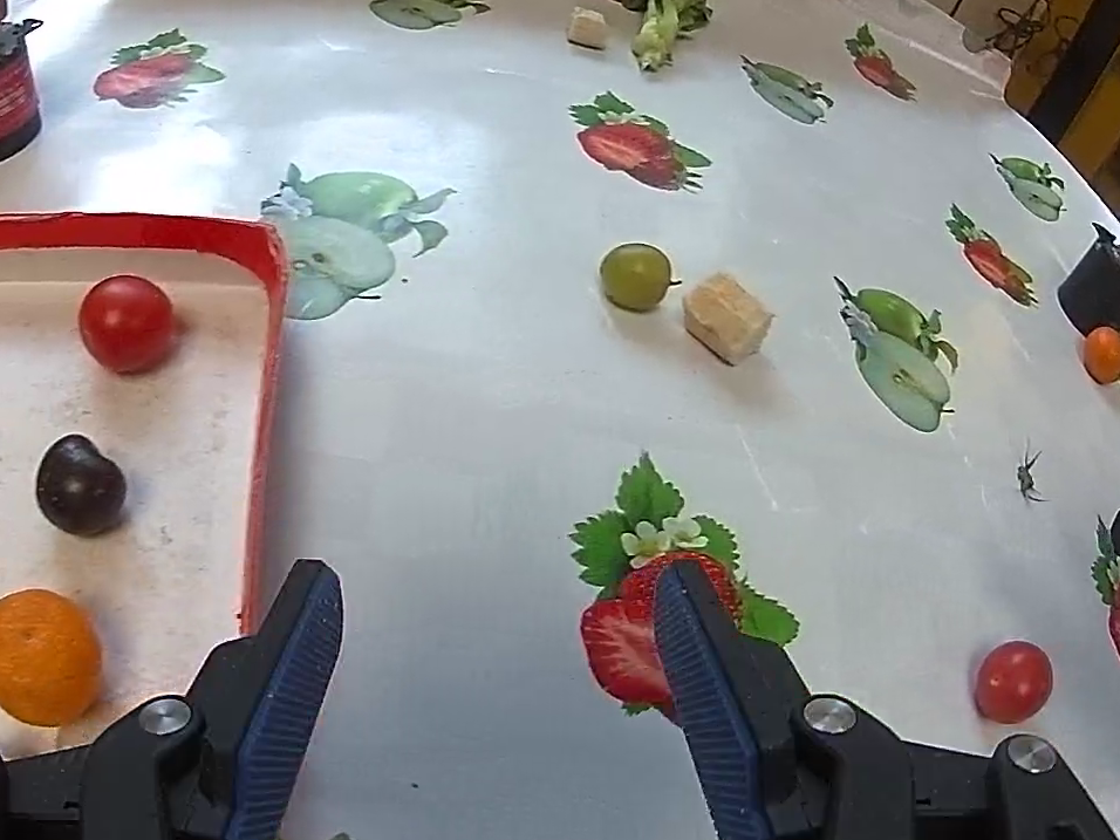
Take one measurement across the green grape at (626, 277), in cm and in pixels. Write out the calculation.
Physical span ≈ 2.8 cm
Opposite edges: (600, 277), (671, 277)
Span in pixels = 671 − 600 = 71 px
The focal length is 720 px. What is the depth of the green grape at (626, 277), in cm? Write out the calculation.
Distance = focal length × physical span / span in pixels = 720 × 2.8 / 71 = 28.4 cm
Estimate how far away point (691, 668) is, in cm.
9.6
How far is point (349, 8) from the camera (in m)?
0.414
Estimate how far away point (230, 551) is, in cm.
19.3
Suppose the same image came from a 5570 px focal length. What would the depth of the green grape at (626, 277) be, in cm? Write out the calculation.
Distance = focal length × physical span / span in pixels = 5570 × 2.8 / 71 = 219.7 cm
